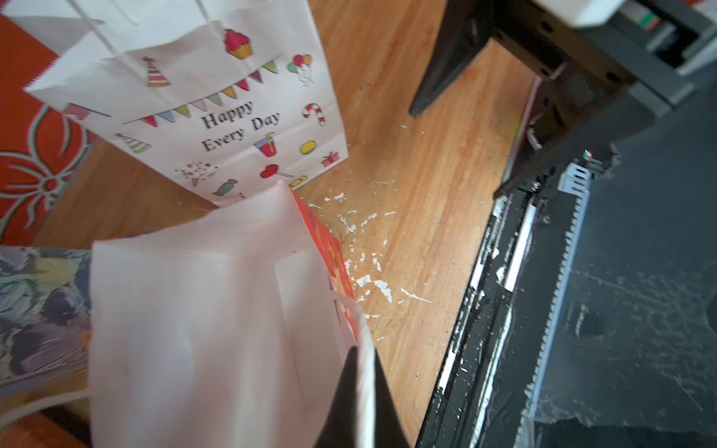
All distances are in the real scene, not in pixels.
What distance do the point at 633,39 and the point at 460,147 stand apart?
31.1 cm

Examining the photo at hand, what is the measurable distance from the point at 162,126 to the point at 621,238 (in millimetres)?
611

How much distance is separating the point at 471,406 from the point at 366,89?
502 mm

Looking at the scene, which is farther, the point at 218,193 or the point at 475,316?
the point at 475,316

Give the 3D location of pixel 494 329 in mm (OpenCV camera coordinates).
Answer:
(193, 155, 369)

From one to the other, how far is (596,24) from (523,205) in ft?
1.05

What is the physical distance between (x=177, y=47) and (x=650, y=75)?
0.941ft

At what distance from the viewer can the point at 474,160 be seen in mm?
422

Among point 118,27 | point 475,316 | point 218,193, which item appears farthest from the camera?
point 475,316

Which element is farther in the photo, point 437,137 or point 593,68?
point 437,137

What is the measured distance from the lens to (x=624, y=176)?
0.40 m

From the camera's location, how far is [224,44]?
19.6 centimetres

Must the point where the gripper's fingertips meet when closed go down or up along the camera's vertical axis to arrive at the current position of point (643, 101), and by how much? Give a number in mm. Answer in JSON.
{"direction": "up", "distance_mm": 103}

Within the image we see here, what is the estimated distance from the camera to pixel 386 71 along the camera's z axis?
467mm

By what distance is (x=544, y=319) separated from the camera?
1.204 ft

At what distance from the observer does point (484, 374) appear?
358mm

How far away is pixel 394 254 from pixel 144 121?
0.33 m

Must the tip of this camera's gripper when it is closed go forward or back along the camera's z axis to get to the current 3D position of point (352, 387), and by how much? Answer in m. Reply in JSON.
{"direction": "back", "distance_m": 0.023}

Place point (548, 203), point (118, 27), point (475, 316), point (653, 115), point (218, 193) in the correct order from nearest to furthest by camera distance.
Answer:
1. point (653, 115)
2. point (118, 27)
3. point (218, 193)
4. point (475, 316)
5. point (548, 203)

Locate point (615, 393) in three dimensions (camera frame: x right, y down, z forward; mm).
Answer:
(347, 228, 344)

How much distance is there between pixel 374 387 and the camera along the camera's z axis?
0.07m

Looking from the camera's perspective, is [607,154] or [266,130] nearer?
[266,130]

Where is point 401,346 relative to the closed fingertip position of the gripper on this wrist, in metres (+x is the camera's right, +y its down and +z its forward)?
(0.057, 0.129, 0.274)

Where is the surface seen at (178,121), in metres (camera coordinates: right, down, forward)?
(-0.174, -0.084, 0.237)

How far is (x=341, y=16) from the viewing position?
498 mm

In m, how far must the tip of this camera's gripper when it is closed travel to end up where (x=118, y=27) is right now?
0.24

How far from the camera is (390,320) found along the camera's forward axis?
0.38 meters
